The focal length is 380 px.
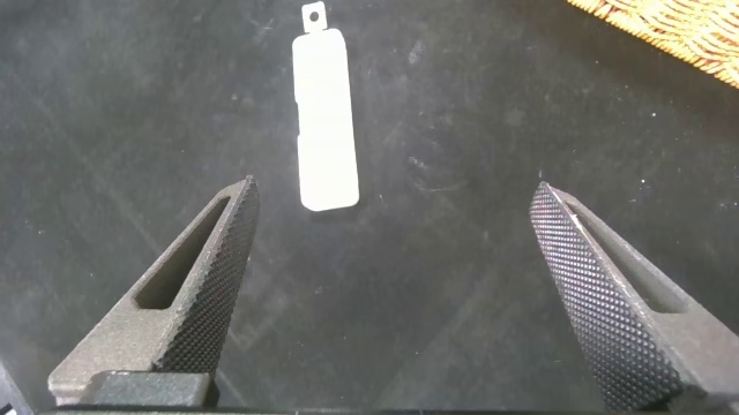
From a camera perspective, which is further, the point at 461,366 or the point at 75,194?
the point at 75,194

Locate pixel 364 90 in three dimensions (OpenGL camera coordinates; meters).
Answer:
(-0.002, 0.084, -0.259)

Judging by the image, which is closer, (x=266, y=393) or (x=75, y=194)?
(x=266, y=393)

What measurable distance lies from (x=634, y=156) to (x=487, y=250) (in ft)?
0.33

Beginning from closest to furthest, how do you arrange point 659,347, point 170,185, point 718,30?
point 659,347
point 718,30
point 170,185

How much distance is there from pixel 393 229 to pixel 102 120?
0.26 meters

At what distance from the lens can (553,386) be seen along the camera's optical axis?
202mm

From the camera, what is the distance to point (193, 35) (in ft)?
0.99

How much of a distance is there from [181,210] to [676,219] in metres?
0.31

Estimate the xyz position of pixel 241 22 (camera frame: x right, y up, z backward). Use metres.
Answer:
(-0.099, 0.149, -0.294)

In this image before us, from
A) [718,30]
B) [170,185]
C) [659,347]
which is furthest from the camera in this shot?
[170,185]

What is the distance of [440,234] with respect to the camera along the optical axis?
0.23 metres

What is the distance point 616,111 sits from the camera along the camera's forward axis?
22.2cm

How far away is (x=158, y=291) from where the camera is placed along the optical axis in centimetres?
8.2

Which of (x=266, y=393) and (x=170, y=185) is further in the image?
(x=170, y=185)

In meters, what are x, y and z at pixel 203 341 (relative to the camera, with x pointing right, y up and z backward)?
(-0.036, -0.029, -0.082)

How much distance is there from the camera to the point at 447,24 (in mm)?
255

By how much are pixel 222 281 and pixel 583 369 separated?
199 mm

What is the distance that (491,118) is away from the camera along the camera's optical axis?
23.7cm

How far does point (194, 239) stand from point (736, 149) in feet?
0.90

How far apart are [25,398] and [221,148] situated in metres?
0.23

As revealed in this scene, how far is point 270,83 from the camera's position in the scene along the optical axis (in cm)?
27.7

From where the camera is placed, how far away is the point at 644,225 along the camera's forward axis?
20.8cm
